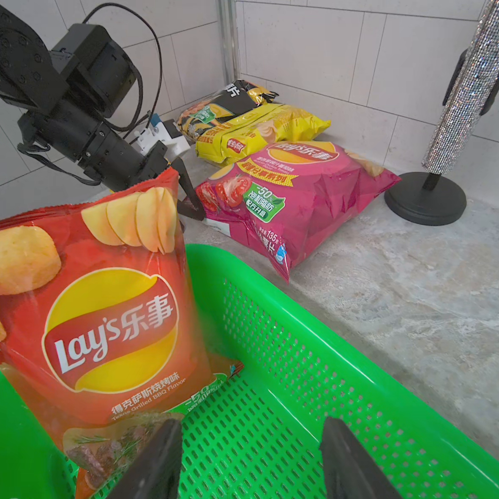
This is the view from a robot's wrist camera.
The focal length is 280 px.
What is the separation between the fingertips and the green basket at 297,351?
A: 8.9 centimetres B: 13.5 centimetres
B
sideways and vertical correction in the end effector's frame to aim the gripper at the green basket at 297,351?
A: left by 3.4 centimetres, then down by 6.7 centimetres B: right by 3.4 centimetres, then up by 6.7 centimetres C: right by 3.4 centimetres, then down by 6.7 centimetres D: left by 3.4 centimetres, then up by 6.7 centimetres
C
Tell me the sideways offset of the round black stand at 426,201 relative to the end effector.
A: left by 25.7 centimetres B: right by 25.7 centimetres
B
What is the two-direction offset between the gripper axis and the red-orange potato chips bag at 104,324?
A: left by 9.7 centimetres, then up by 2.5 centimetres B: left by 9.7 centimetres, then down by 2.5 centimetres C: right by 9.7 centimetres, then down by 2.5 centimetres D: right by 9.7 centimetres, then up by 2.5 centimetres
B
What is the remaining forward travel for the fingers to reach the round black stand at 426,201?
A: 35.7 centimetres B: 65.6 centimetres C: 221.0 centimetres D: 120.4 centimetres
A
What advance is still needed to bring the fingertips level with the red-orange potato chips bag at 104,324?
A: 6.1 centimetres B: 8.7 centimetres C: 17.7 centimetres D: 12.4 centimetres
B
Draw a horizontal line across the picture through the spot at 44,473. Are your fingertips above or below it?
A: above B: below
A
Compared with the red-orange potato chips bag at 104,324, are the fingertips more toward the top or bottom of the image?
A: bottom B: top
A
